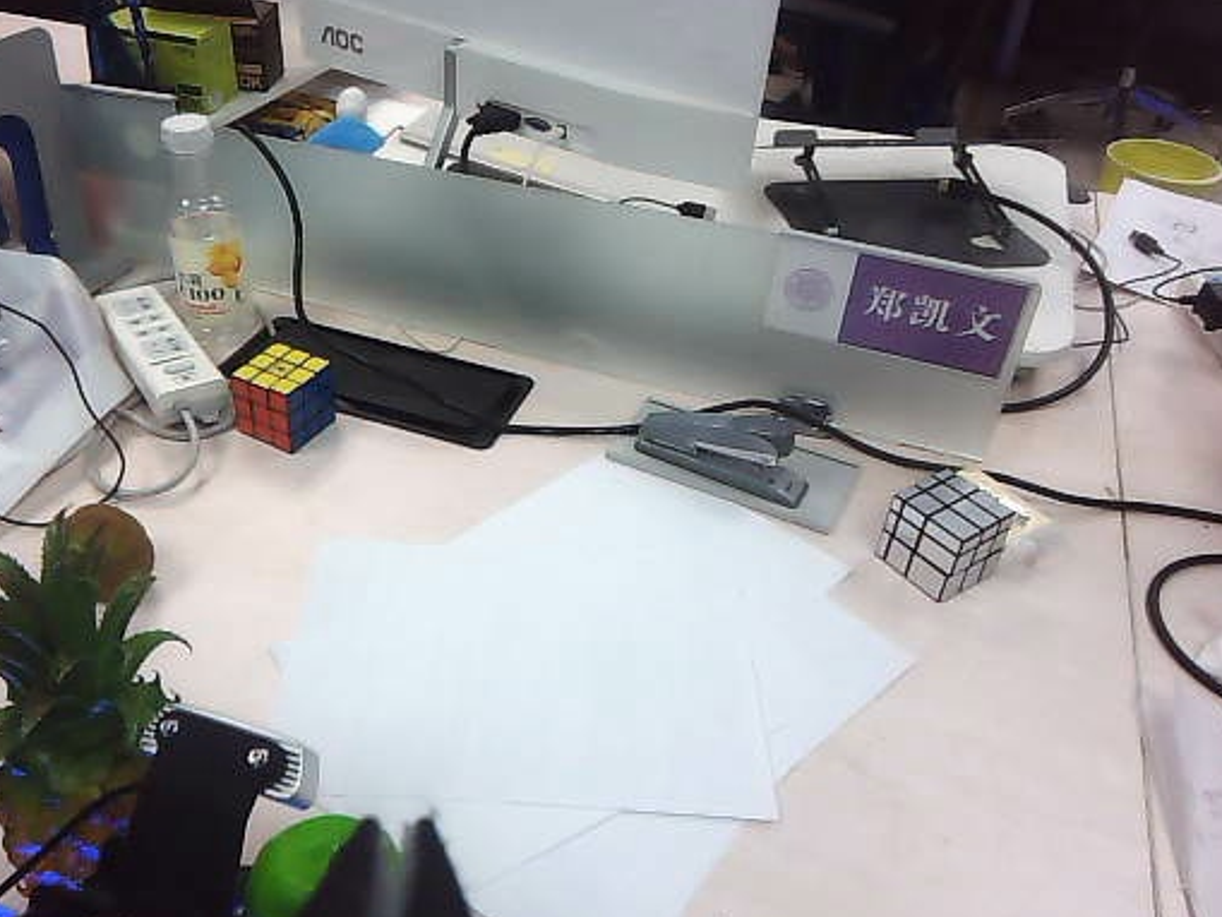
Between the silver cube and the power strip, the one closer to the camera is the silver cube.
To grasp the silver cube, the gripper must open about 8.7cm.
The depth at the stapler is 85.4cm.
Looking through the camera, the pineapple is about 45.5cm away.
